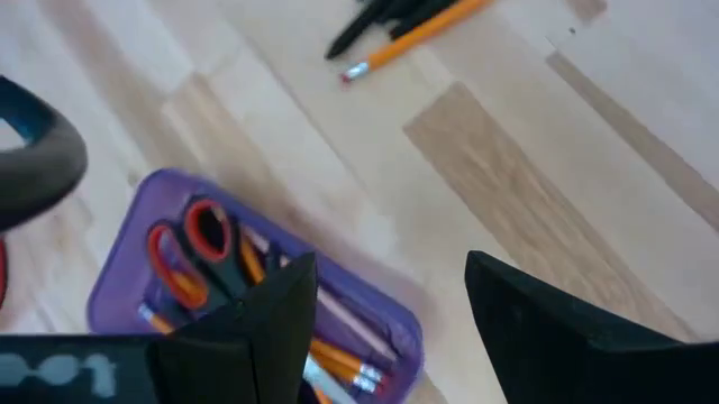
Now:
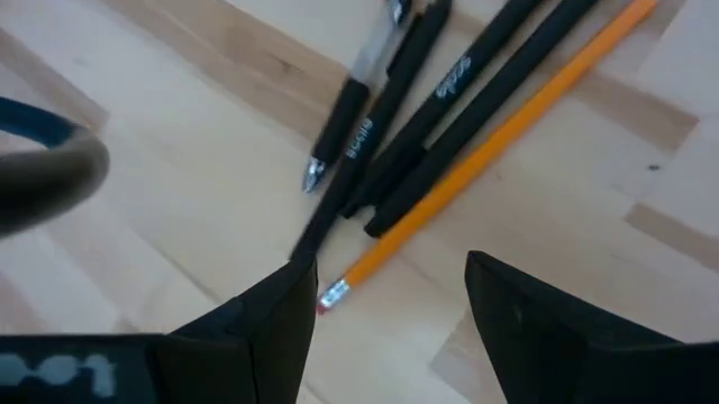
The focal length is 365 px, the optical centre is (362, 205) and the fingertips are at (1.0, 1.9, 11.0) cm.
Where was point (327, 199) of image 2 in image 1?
[371, 6]
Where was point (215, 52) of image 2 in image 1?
out of view
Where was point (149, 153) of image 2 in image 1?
out of view
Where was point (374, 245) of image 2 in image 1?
[389, 46]
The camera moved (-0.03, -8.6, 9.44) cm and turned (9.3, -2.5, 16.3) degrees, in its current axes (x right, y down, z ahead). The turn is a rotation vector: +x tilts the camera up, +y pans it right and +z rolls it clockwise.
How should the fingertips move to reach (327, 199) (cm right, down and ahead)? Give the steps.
Same point in image 1: (371, 6)
Lens distortion: small
Corrected for the turn = (371, 6) rotated by (-9.3, 2.5, -16.3) degrees = (341, 79)
Parallax in y = 79 - 199 = -120 px
Pixels from centre = 79 - 205 = -126 px
Depth = (focal length * move down - pixels from centre * move ahead) / parallax = (365 * (-8.6) - (-126) * 9.44) / (-120) = (-3139 - (-1189.44)) / (-120) = -1949.56 / (-120) = 16.2 cm
Right of the camera = (x - centre x) * depth / focal length = (327 - 362) * 16.2 / 365 = -1.6 cm
Down from the camera = (y - centre y) * depth / focal length = (199 - 205) * 16.2 / 365 = -0.3 cm
From the fingertips = (right, down, depth) - fingertips = (-1.6, -0.3, 16.2) - (1.0, 1.9, 11.0) = (-2.6, -2.2, 5.2) cm
Between the fingers? no
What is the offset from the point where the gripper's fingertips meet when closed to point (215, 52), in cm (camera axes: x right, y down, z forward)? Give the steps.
Same point in image 1: out of view, so can't triangulate
Estimated depth ≈ 19.6 cm
Right of the camera = (x - centre x) * depth / focal length = (215 - 362) * 19.6 / 365 = -7.9 cm
Down from the camera = (y - centre y) * depth / focal length = (52 - 205) * 19.6 / 365 = -8.2 cm
From the fingertips = (right, down, depth) - fingertips = (-7.9, -8.2, 19.6) - (1.0, 1.9, 11.0) = (-8.9, -10.1, 8.6) cm
Between the fingers? no
